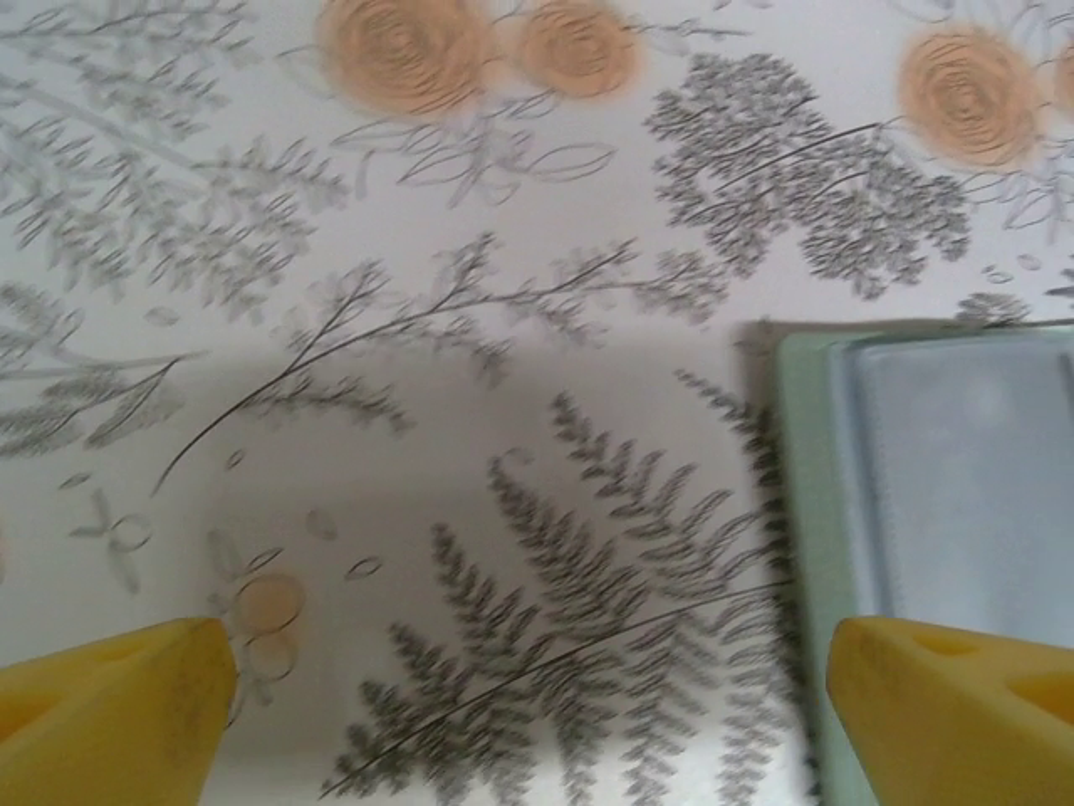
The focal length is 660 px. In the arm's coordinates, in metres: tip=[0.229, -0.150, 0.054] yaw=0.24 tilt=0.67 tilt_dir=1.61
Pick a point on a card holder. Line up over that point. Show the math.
Card holder: pixel (940, 487)
Where the gripper would land: (521, 612)
Offset right in the image ≈ 0.090 m
Offset up in the image ≈ 0.024 m
Image right, in the arm's axes = (cos(yaw), sin(yaw)) = (cos(0.24), sin(0.24)) = (0.971, 0.238)
Image up, in the arm's axes = (-sin(yaw), cos(yaw)) = (-0.238, 0.971)
Move = offset right · image right + offset up · image up = 0.090 · (0.971, 0.238) + 0.024 · (-0.238, 0.971) = (0.082, 0.045) m
New position = tip + move = (0.229, -0.150) + (0.082, 0.045) = (0.311, -0.105) m
Distance to move = √(0.082² + 0.045²) = 0.094 m
Already lined up (within 0.02 m)? 0.094 ≥ 0.02, so no
